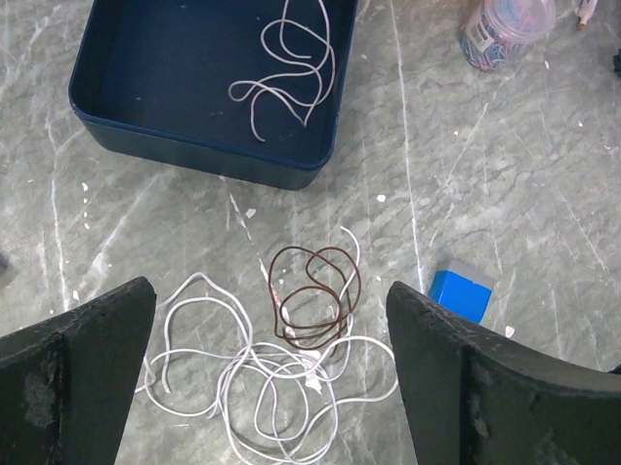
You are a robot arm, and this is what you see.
Which side of the image would the blue block at pixel [464, 285] move toward on its way to the navy box at pixel [167, 49], the left or the right? Answer in JSON. -> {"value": "left"}
If the blue block at pixel [464, 285] were slid to the navy box at pixel [167, 49], which way would it move in the image, down or up? Answer in JSON. -> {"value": "up"}
